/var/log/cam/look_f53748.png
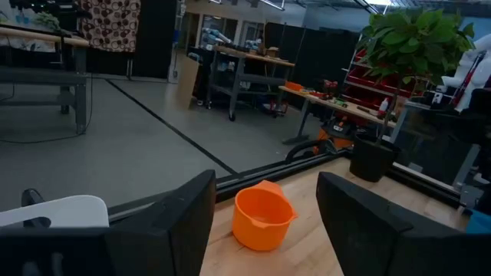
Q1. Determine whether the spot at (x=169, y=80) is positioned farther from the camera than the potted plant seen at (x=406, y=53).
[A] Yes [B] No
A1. [A]

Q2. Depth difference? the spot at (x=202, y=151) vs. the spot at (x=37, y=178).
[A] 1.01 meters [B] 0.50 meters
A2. [A]

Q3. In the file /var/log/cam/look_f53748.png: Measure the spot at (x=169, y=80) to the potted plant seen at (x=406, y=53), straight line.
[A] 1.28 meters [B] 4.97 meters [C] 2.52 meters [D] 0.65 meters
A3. [B]

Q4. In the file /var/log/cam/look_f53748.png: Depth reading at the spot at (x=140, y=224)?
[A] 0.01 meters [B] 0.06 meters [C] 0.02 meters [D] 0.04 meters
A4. [B]

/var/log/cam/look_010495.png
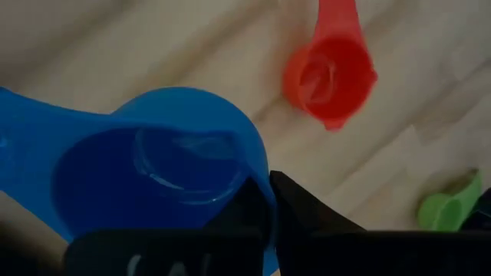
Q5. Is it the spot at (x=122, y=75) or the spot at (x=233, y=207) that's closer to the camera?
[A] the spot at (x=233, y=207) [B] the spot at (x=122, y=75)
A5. [A]

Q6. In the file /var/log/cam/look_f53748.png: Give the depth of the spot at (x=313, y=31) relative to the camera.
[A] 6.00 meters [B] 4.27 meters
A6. [B]

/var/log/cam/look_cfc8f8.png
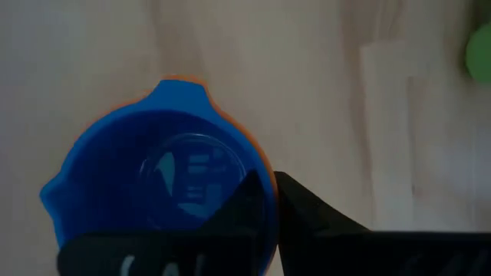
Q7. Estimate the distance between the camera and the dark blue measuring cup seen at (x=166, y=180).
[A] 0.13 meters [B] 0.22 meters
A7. [A]

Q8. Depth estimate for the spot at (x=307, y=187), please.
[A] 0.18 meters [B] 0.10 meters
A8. [A]

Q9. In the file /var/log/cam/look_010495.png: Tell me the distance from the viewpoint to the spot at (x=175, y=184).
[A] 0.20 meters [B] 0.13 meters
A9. [B]

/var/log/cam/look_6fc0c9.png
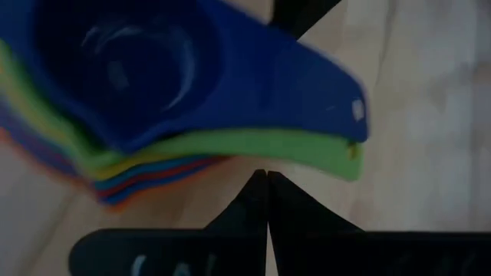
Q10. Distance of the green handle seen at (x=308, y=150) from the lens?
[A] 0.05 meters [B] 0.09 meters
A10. [B]

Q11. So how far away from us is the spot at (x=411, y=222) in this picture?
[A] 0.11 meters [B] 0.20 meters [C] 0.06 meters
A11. [B]

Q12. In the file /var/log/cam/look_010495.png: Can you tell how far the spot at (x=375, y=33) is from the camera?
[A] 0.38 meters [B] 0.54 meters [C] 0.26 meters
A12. [C]

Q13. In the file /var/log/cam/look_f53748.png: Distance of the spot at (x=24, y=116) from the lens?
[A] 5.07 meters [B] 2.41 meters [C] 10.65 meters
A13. [B]

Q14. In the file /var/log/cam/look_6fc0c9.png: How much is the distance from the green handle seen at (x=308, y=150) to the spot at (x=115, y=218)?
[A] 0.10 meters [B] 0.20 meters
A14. [A]

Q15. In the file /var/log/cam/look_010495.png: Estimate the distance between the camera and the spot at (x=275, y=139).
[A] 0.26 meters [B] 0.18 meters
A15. [A]

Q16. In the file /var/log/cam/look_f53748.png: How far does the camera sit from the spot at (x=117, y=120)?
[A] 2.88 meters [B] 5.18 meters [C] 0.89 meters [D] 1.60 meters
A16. [A]

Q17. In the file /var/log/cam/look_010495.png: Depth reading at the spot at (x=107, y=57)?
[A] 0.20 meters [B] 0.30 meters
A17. [A]

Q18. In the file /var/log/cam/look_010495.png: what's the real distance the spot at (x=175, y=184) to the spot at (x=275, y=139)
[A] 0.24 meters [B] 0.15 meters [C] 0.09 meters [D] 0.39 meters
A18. [B]

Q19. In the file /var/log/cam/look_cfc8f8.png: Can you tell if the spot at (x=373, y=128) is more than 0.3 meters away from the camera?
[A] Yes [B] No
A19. [B]

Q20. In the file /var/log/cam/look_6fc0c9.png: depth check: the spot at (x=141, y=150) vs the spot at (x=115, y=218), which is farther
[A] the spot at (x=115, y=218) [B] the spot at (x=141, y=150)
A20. [A]

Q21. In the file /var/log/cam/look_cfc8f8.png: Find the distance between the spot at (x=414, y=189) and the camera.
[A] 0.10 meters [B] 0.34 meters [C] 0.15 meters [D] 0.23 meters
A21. [D]

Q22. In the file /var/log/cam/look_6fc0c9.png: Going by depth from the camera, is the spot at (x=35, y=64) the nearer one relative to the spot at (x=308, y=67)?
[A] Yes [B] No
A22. [A]

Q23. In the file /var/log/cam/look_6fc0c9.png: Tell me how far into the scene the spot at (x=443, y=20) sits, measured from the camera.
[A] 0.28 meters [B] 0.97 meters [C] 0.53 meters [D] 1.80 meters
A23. [A]

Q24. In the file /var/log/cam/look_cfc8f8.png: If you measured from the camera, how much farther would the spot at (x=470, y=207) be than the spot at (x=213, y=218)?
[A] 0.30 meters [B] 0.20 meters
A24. [B]

